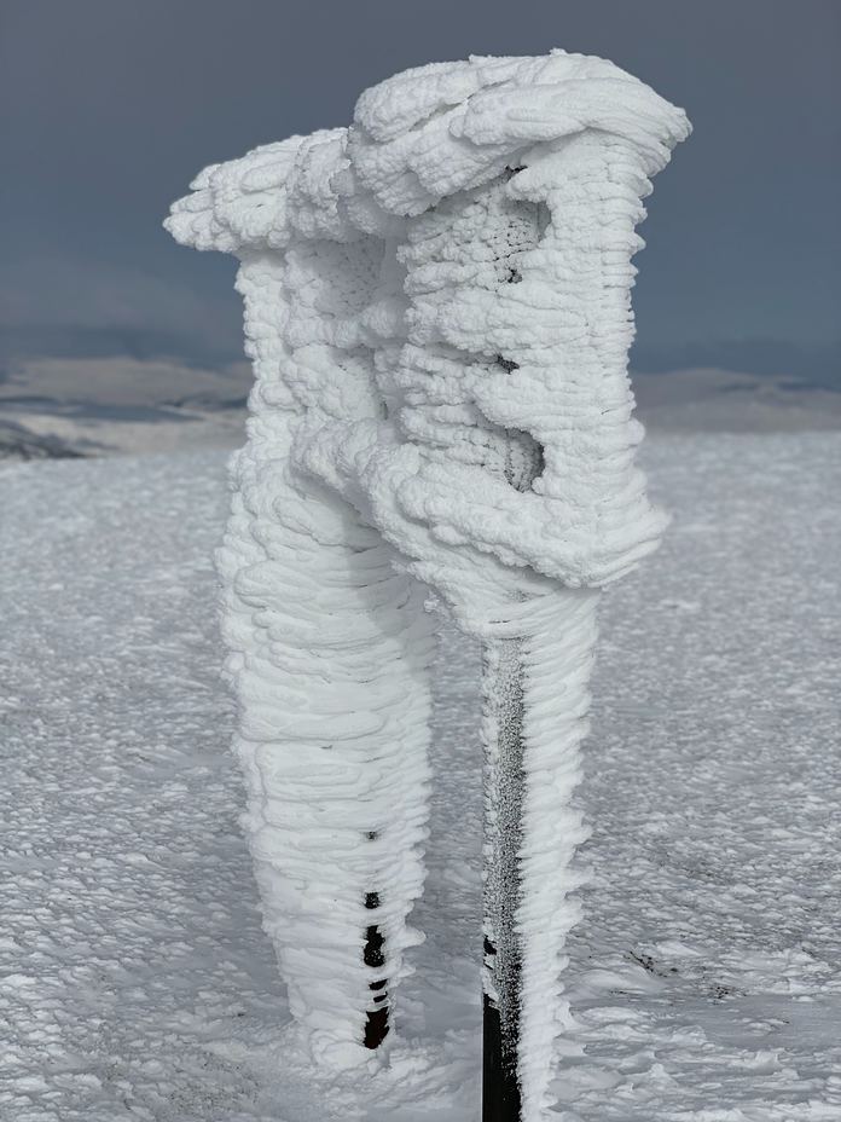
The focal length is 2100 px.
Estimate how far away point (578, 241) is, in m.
3.360
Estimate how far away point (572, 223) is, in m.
3.355
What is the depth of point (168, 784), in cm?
565.2
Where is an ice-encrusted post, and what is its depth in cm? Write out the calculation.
Pixel: (313, 609)
Edges: (277, 145), (357, 1059)
Span in pixels = sqrt((357 - 277)^2 + (1059 - 145)^2) = 917 px
Physical span: about 180.0 cm
Depth = focal length * physical span / span in pixels = 2100 * 180.0 / 917 = 412.2 cm
